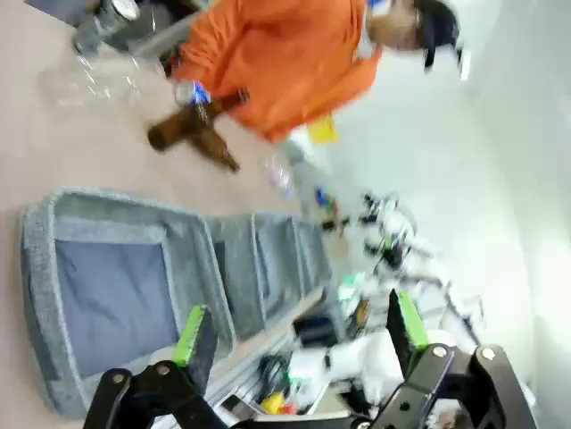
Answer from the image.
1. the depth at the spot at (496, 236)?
The spot at (496, 236) is at a depth of 320.4 centimeters.
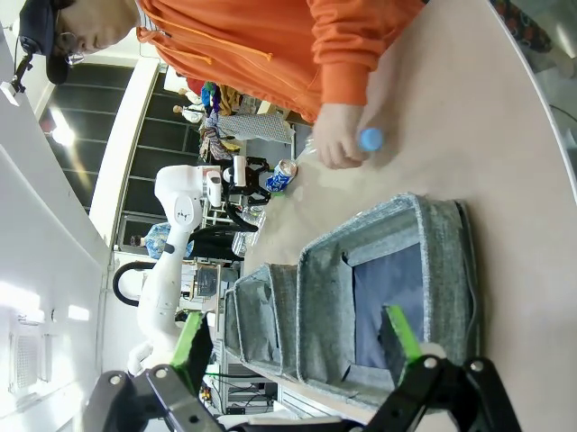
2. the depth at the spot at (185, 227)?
The spot at (185, 227) is at a depth of 82.4 centimeters.
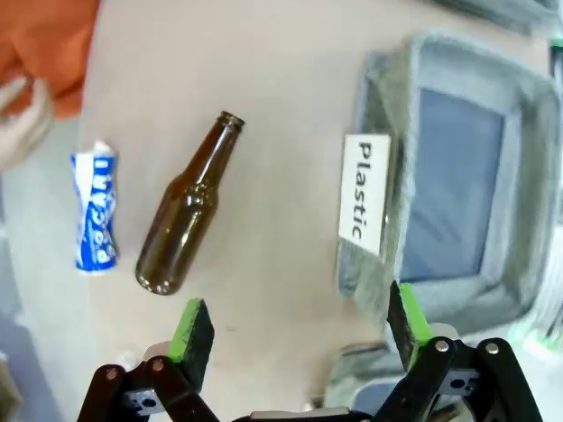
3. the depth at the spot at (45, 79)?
The spot at (45, 79) is at a depth of 30.2 centimeters.
